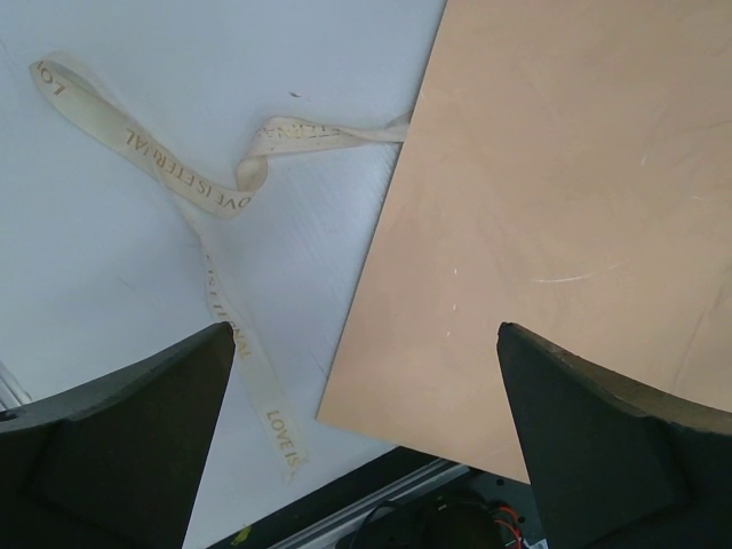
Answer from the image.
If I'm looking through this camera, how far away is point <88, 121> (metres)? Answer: 0.294 metres
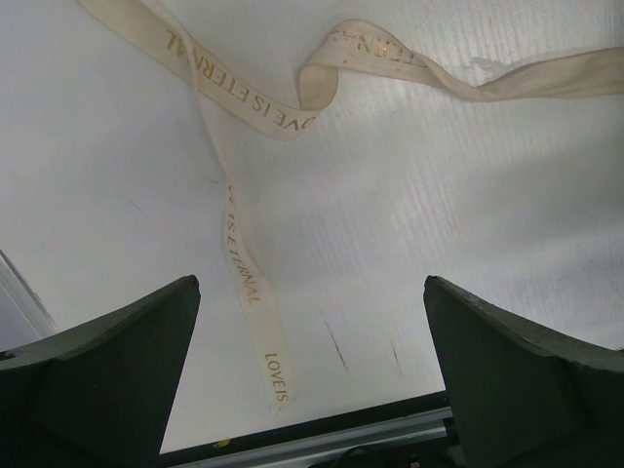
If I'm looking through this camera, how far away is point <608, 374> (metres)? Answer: 0.055 metres
